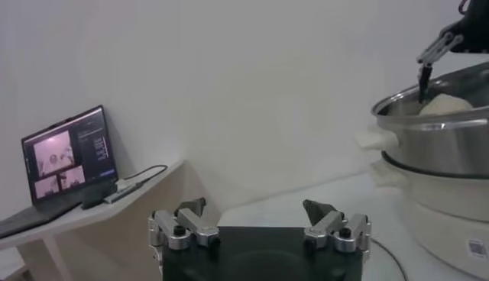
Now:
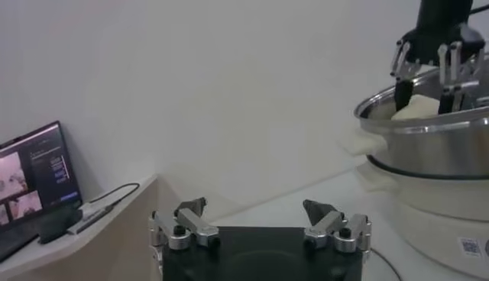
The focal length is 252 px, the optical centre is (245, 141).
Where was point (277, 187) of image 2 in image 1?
[297, 180]
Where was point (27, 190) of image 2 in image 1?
[74, 165]
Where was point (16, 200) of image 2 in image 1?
[65, 172]
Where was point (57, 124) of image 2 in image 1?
[101, 108]
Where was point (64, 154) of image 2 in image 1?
[105, 135]
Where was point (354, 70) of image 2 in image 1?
[383, 68]
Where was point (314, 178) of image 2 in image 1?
[334, 174]
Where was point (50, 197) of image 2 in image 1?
[91, 172]
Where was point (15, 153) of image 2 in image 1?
[66, 132]
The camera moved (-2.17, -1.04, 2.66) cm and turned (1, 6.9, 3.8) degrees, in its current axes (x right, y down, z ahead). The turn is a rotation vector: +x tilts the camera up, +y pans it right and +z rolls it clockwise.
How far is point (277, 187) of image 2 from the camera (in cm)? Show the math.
In image 1: (297, 180)
Lens distortion: small
Without the rotation = (297, 180) rotated by (-1, -6.9, -3.8) degrees = (269, 181)
Shift in x = 269 - 277 = -8 px, too small to triangulate
Estimated depth: about 71.3 cm
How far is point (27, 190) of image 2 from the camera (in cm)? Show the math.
In image 1: (74, 165)
Lens distortion: small
Without the rotation = (74, 165) rotated by (-1, -6.9, -3.8) degrees = (27, 185)
Shift in y = 185 - 190 = -5 px, too small to triangulate
Estimated depth: about 71.5 cm
